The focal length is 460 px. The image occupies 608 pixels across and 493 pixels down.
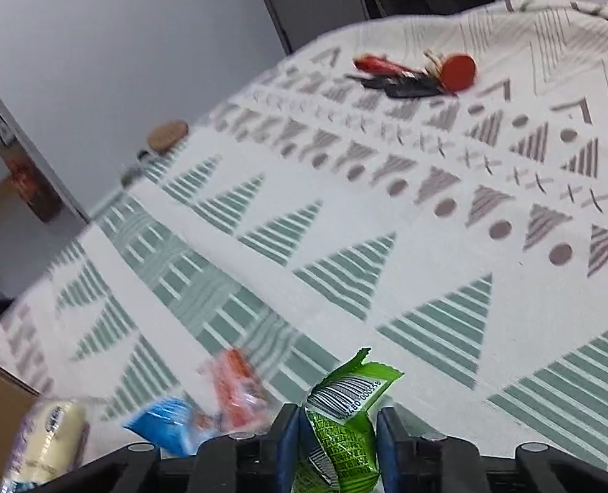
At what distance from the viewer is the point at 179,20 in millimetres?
1383

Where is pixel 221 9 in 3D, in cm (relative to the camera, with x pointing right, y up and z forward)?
(-29.7, 83.4, 146.1)

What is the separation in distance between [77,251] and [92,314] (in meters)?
0.12

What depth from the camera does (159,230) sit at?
1.512 feet

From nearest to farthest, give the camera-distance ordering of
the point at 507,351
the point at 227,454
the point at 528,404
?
the point at 227,454, the point at 528,404, the point at 507,351

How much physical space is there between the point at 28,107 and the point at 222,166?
106.6 centimetres

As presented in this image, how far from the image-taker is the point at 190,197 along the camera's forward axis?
1.560ft

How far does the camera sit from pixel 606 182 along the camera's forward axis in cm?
28.6

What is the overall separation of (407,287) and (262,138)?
0.28 metres

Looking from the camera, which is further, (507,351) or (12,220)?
(12,220)

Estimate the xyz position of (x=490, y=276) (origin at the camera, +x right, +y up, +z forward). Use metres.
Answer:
(0.116, -0.017, 0.273)

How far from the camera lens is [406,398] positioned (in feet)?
0.78

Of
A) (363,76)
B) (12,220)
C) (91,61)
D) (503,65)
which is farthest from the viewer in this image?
(12,220)

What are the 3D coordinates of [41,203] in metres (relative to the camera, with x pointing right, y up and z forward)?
(-1.065, 0.199, 1.669)

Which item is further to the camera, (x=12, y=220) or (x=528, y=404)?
(x=12, y=220)

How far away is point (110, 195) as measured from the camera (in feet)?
4.79

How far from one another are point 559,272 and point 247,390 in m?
0.21

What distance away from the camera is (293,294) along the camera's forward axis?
326mm

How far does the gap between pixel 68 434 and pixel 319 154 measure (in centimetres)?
32.2

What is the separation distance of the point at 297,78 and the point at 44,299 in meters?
0.41

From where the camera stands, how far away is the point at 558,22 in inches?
15.96

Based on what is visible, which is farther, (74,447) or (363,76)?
(363,76)

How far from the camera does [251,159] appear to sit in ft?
1.57
